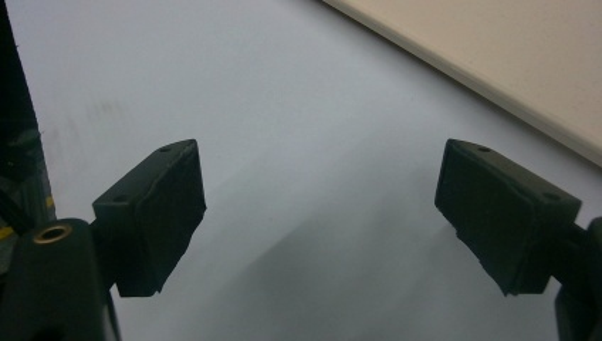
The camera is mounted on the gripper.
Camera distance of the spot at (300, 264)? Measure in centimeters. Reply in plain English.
Along the camera's viewing axis, the spot at (300, 264) is 11.6 centimeters out.

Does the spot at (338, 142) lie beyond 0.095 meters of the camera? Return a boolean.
True

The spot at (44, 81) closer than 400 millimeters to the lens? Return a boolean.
True

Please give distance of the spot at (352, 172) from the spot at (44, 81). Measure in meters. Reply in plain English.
The actual distance between the spot at (352, 172) and the spot at (44, 81) is close to 0.234 meters.

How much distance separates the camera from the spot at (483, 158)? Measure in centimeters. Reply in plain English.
The z-distance from the camera to the spot at (483, 158) is 8.1 centimeters.

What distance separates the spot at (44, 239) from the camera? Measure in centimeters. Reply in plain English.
Relative to the camera, the spot at (44, 239) sits at a depth of 6.6 centimeters.

